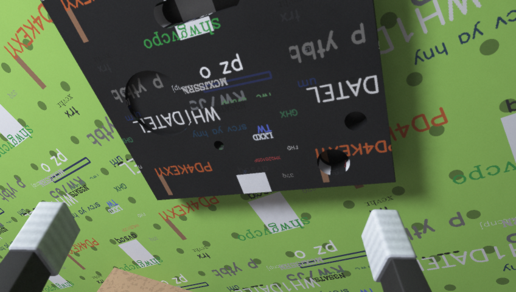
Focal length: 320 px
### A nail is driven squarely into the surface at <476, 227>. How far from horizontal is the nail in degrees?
90

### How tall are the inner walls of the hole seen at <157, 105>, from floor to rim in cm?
0.3

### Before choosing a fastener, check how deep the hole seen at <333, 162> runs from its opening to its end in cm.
1.2

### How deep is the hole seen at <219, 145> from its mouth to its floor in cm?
0.6

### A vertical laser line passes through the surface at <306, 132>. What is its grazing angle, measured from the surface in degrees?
90

